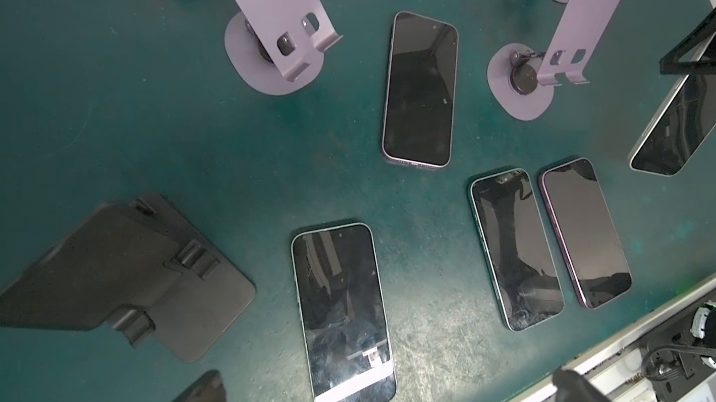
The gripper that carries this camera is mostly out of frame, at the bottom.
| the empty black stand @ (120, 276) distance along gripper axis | 92 mm |
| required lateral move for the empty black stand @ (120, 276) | left |
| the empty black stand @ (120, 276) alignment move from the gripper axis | 148 mm left, then 33 mm down |
